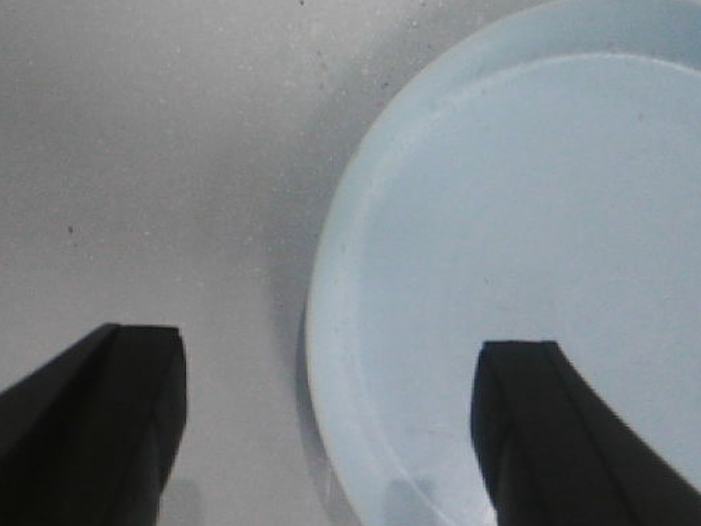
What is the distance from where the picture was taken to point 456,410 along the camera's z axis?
0.207 metres

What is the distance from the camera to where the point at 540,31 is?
0.685 feet

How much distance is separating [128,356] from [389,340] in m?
0.112

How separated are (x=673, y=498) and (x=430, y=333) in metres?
0.129

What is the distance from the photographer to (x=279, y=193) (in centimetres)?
20.4

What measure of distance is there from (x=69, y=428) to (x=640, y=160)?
183 millimetres

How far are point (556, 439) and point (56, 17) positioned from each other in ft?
0.607

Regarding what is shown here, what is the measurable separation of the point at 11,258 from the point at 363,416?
11.2 cm

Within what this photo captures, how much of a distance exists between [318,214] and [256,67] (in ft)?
0.158

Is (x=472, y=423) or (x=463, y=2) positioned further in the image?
(x=463, y=2)

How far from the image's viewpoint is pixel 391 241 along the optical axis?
20.6 centimetres

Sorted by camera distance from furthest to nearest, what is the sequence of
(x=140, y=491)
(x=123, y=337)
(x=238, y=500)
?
(x=238, y=500)
(x=123, y=337)
(x=140, y=491)

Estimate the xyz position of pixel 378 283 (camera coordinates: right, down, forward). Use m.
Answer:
(0.008, 0.006, 0.206)

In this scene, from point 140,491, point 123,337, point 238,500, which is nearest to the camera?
point 140,491

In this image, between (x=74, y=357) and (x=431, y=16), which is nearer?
(x=74, y=357)

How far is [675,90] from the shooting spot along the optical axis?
0.212 meters

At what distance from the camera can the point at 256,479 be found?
20.4 centimetres

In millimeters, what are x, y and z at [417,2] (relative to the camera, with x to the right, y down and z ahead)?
(21, -80, 207)

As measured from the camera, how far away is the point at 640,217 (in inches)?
8.30

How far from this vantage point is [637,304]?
21.1cm

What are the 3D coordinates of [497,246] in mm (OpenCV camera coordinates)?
(44, -5, 208)

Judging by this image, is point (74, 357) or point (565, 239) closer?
point (74, 357)

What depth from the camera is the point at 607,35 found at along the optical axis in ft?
0.688
